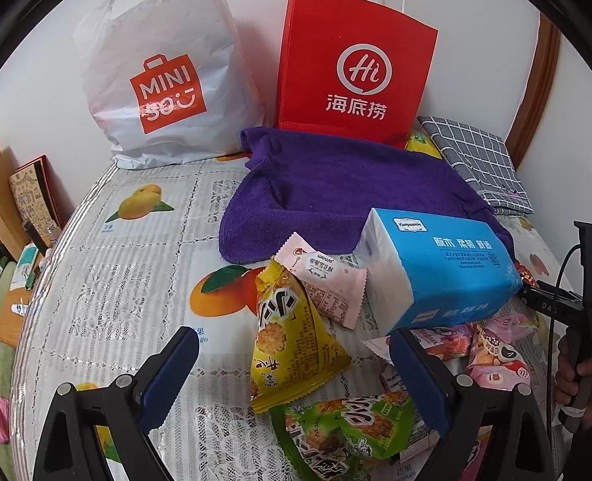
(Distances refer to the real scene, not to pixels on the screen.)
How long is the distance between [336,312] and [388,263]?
0.170 ft

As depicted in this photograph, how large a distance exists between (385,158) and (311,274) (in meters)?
0.285

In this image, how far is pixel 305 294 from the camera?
124mm

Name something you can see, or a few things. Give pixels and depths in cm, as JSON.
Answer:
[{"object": "yellow snack bag", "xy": [287, 335], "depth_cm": 11.9}, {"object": "green snack bag", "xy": [346, 430], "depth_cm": 8.0}, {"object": "white bag", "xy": [160, 84], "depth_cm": 22.7}, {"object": "red paper bag", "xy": [354, 65], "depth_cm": 27.7}]

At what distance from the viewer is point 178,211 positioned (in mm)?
241

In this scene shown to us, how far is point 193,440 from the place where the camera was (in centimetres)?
10.0

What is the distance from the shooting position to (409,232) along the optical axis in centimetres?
16.7

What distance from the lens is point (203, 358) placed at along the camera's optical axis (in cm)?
14.0

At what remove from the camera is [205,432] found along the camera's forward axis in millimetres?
105

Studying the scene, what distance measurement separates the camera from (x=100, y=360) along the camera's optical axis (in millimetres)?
120

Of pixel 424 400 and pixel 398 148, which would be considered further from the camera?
pixel 398 148

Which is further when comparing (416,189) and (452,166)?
(452,166)

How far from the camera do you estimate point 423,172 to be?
14.79 inches

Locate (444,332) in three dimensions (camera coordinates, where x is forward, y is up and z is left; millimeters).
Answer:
(152, -68, -115)

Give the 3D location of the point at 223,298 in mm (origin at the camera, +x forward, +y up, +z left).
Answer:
(175, -43, 55)

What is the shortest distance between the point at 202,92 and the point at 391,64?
0.268m

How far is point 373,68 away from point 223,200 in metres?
0.285

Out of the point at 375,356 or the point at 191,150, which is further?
the point at 191,150
